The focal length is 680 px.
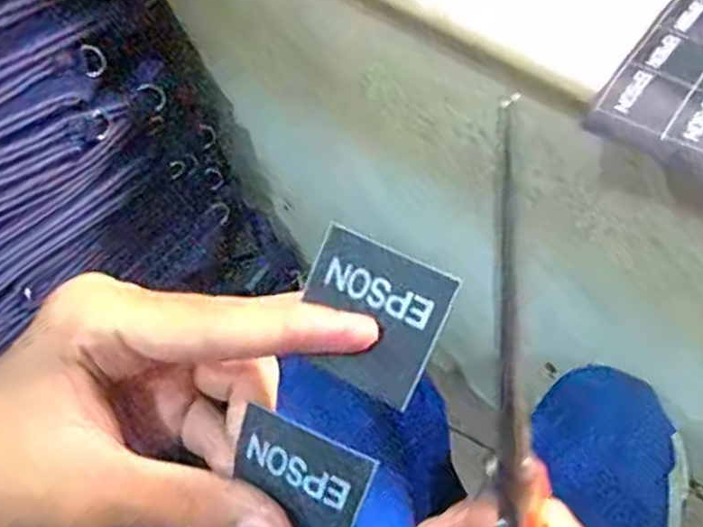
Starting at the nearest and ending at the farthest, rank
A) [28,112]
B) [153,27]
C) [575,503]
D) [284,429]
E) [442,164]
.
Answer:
[284,429] → [575,503] → [28,112] → [153,27] → [442,164]

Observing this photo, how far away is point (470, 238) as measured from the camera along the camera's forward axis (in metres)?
0.801

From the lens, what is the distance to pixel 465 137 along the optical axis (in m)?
0.768

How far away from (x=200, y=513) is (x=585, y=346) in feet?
2.240

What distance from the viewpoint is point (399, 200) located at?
2.631 ft

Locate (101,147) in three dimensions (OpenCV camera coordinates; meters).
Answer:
(-0.224, -0.104, 0.643)

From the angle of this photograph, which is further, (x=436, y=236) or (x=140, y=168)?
(x=436, y=236)

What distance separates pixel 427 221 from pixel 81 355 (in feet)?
2.094

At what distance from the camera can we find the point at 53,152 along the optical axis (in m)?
0.610

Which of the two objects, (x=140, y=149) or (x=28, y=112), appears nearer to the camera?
(x=28, y=112)

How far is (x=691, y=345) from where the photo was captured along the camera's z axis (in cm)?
69.5

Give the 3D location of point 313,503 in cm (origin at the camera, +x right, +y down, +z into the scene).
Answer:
(-1.0, 6.5, 18.4)

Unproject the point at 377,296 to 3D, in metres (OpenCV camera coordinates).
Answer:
(0.008, 0.009, 0.191)

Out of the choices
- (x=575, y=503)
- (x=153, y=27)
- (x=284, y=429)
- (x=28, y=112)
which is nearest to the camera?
(x=284, y=429)

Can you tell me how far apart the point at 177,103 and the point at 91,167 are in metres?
0.103

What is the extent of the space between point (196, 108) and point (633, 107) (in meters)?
0.460

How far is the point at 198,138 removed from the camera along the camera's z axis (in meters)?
0.721

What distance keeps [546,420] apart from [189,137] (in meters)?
0.447

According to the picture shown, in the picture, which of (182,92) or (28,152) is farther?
(182,92)

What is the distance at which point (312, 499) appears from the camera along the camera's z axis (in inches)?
7.26

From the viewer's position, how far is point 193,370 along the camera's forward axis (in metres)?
0.227

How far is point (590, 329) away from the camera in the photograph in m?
0.786

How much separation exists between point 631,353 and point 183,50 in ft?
1.865
